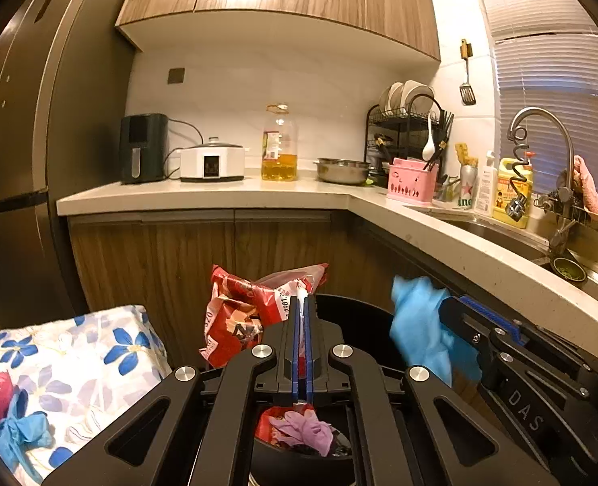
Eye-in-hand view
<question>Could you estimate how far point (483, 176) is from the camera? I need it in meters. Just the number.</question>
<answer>0.679</answer>
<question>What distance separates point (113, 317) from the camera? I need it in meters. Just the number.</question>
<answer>0.323</answer>
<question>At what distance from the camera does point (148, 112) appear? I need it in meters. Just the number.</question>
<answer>0.939</answer>
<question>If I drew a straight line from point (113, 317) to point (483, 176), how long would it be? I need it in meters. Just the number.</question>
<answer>1.116</answer>
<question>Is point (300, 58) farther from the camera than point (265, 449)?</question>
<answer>Yes</answer>
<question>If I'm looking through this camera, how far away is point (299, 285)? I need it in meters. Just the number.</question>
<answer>0.152</answer>
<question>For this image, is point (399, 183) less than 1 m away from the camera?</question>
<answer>Yes</answer>
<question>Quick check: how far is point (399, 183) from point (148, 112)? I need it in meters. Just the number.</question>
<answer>1.198</answer>
